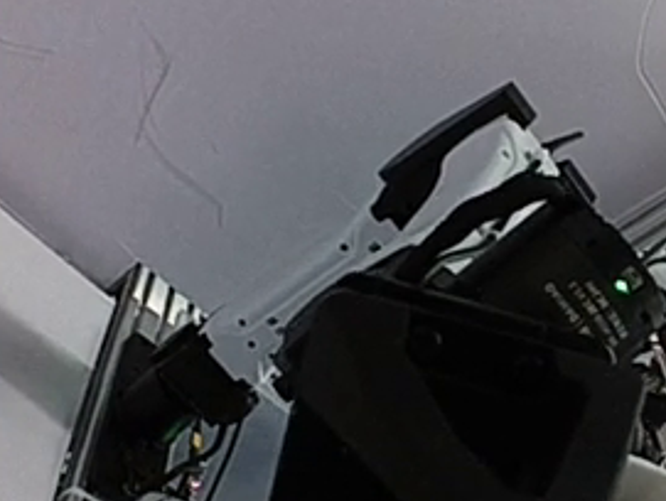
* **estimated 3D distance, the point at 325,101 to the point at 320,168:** 7.1 cm
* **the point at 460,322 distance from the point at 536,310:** 8.3 cm
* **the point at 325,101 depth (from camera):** 78.5 cm
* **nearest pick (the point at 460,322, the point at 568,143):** the point at 460,322
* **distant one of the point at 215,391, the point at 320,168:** the point at 320,168
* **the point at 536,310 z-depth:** 23.8 cm
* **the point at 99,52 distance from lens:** 76.0 cm
